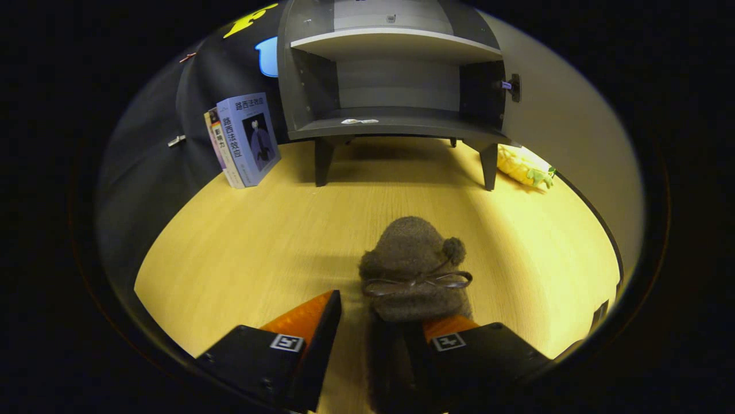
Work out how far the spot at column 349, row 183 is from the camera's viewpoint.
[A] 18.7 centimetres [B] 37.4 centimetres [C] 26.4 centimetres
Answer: B
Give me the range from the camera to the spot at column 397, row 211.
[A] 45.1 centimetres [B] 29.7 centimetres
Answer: B
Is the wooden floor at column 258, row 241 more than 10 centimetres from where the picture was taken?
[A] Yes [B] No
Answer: A
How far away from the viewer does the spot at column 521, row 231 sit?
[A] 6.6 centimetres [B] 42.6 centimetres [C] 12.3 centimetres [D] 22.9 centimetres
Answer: D
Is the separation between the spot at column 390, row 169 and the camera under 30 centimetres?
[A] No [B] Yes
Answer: A
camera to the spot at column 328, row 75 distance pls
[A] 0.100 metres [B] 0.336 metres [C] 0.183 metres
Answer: B
